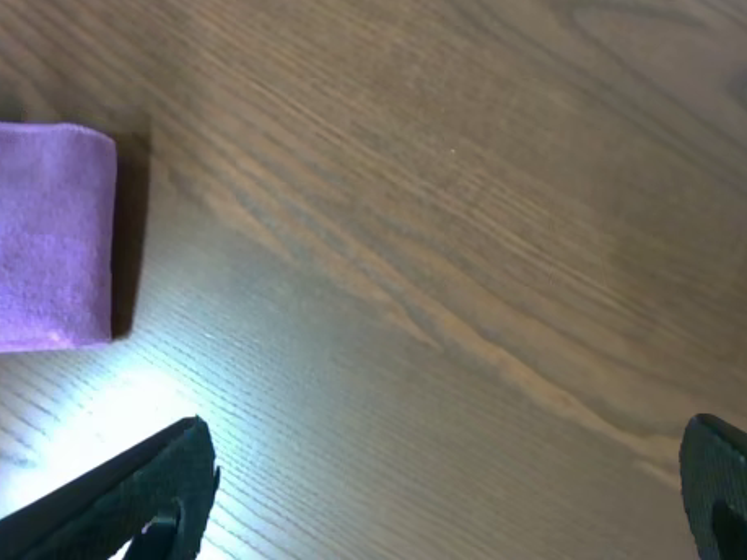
Must the jaws be moved left so they line up with the purple cloth at [15, 212]? True or false?
=> true
Would the purple cloth at [15, 212] remain out ahead of the end effector after it moves 0.092 metres forward? True or false?
=> true
